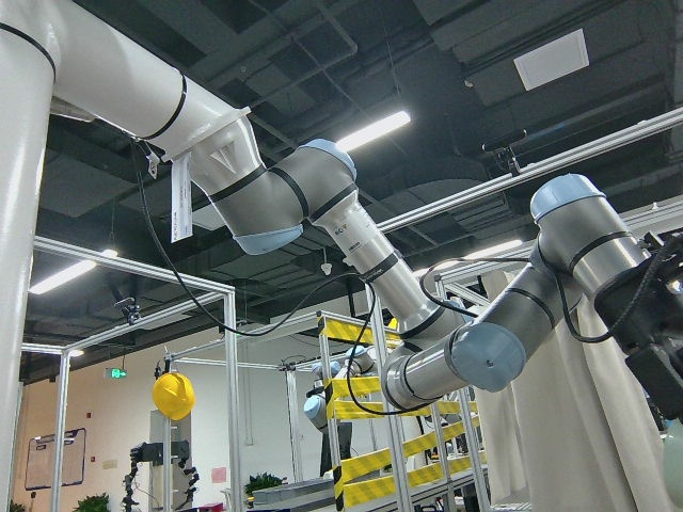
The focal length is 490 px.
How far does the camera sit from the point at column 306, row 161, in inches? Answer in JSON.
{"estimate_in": 35.6}
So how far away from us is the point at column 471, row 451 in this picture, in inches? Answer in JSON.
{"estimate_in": 77.6}
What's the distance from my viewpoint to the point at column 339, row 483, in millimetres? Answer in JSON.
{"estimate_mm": 2200}
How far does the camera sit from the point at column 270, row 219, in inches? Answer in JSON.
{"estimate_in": 33.5}
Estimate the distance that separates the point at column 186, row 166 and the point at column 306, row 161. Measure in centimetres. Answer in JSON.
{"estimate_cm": 22.3}
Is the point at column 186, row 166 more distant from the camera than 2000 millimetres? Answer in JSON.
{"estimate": false}
